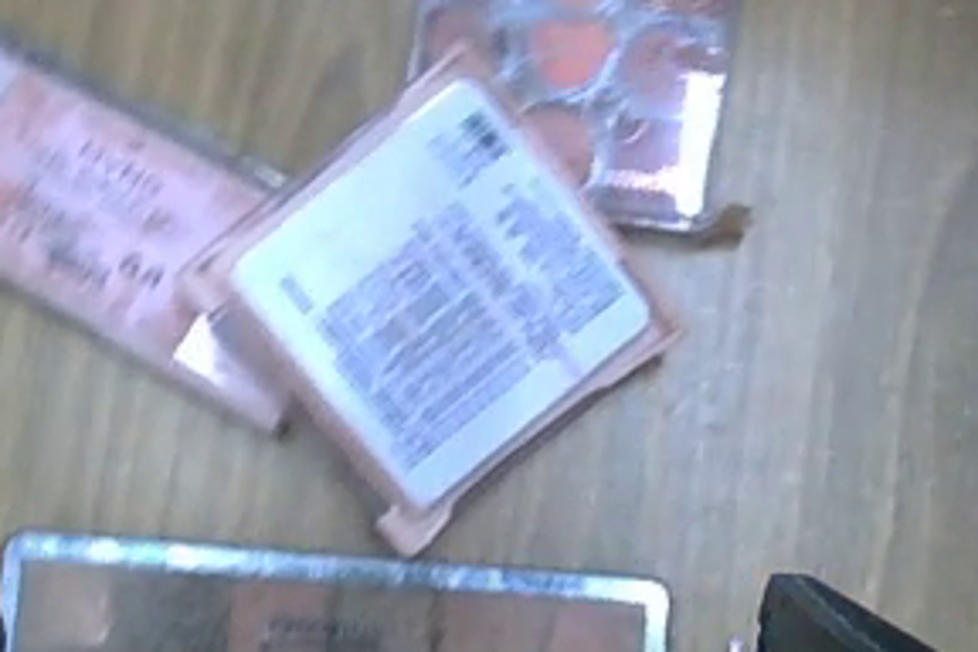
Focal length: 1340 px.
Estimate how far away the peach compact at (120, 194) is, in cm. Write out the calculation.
True span ≈ 4.3 cm
Endpoints: (58, 308), (160, 123)
Span in pixels = √((160 − 58)² + (308 − 123)²) = 211 px
Depth = focal length × true span ÷ span in pixels = 1340 × 4.3 ÷ 211 = 27.3 cm
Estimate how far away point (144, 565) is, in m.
0.26
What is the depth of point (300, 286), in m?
0.25
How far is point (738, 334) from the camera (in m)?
0.27
